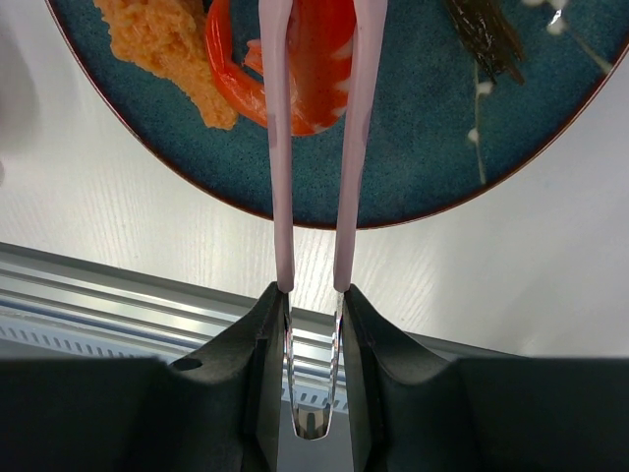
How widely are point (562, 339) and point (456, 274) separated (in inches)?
4.39

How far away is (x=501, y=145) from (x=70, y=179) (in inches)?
9.78

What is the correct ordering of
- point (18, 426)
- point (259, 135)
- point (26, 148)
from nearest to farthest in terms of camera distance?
point (18, 426)
point (259, 135)
point (26, 148)

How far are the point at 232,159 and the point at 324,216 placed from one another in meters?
0.055

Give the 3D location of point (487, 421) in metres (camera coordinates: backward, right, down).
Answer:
(-0.031, 0.014, 0.015)

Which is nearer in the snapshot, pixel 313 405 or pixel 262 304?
pixel 262 304

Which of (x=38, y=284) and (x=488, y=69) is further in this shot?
(x=38, y=284)

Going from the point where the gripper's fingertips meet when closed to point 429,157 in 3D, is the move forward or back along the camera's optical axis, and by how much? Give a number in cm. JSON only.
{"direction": "forward", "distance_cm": 3.2}

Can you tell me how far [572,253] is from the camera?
0.233m

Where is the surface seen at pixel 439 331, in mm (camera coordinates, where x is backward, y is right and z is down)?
(-299, 95, 71)

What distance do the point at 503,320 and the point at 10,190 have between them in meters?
0.355

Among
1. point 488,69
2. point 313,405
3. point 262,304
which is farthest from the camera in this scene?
point 313,405

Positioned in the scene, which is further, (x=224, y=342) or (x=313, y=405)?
(x=313, y=405)

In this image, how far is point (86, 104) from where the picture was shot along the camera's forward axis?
0.204 meters

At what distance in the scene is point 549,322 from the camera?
0.277m

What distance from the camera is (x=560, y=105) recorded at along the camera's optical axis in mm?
150

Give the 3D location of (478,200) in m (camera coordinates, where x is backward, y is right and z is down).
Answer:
(-0.215, 0.090, -0.023)

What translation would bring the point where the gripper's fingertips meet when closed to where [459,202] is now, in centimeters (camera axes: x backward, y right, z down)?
(-3.3, 6.9, -3.7)

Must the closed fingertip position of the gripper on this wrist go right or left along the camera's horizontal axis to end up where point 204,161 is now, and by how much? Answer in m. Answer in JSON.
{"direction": "left", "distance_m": 0.055}

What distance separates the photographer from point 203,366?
2.79 inches

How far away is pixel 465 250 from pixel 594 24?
135mm

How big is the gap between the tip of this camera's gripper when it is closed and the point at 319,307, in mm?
151

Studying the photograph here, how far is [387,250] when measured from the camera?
24.8 cm

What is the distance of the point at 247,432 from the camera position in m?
0.063

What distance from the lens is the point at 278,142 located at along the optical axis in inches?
4.12

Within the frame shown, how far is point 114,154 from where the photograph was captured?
0.737ft

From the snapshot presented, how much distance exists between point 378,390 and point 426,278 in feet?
0.691
